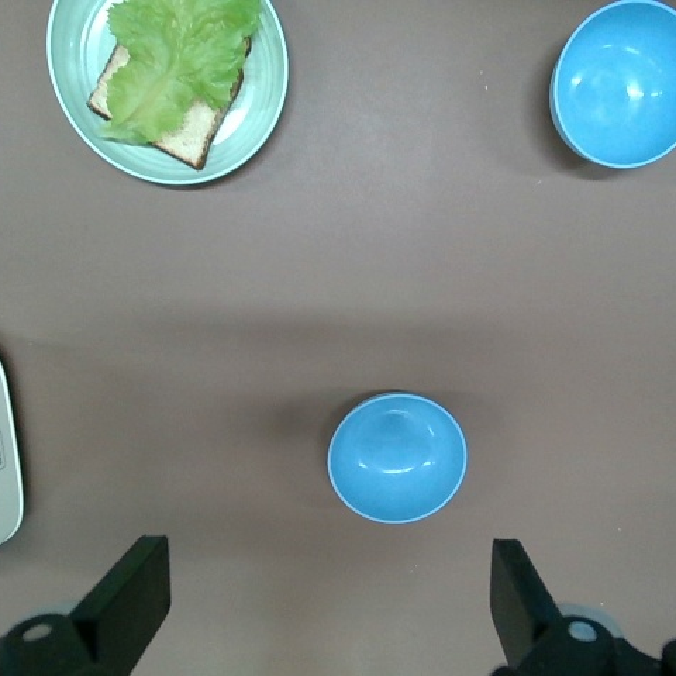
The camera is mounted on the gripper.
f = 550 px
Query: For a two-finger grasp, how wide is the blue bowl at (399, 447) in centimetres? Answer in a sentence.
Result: For the blue bowl at (399, 447), the width is 13.6 centimetres.
